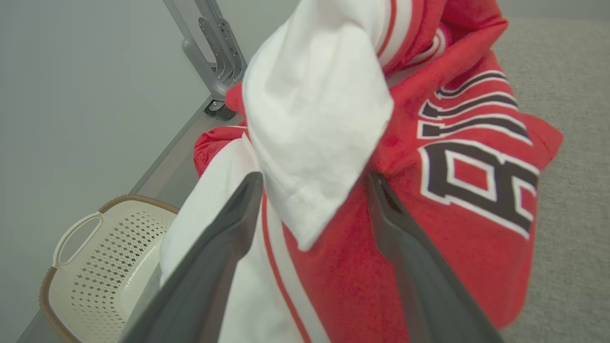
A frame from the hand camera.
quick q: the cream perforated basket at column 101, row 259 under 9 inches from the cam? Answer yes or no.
No
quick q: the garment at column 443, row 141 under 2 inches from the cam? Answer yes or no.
No
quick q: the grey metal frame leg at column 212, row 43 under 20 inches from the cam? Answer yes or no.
No
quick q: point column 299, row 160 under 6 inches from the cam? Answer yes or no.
Yes
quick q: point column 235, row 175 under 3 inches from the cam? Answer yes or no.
No
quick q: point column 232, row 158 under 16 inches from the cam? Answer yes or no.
Yes
